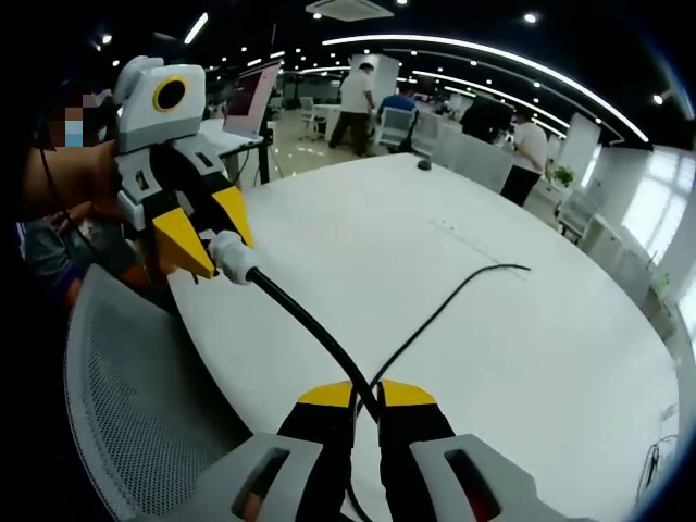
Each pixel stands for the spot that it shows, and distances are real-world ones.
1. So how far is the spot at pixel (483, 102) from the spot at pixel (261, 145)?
287 centimeters
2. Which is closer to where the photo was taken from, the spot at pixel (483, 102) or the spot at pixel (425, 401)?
The spot at pixel (425, 401)
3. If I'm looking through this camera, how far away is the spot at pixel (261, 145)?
55 centimeters
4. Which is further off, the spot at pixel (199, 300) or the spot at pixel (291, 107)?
The spot at pixel (291, 107)
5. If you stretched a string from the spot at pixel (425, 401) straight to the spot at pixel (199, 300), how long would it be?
37 centimeters
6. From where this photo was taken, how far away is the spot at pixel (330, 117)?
347 centimeters
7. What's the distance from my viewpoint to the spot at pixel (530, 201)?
245 centimeters
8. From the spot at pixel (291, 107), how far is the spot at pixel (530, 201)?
546 centimeters
